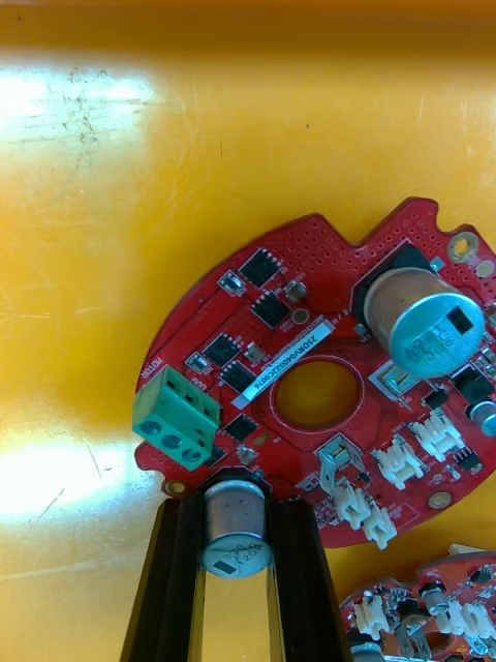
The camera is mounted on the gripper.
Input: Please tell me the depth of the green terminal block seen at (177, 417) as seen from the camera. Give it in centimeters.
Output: 8.2
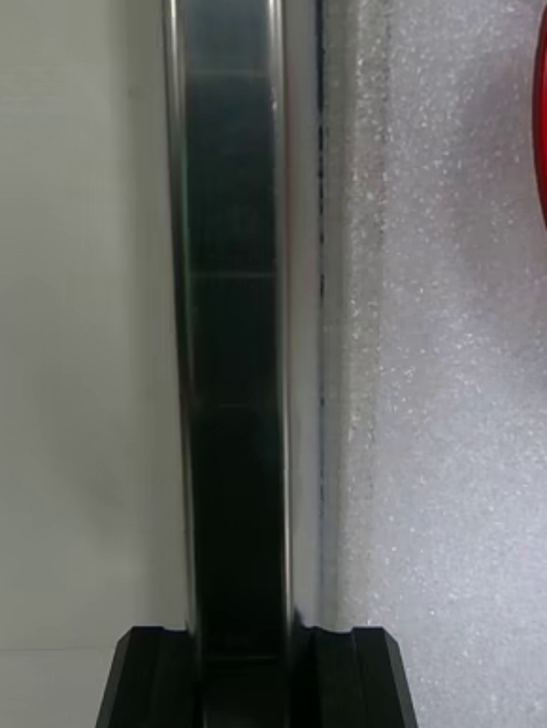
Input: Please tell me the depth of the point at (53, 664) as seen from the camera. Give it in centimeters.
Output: 12.0
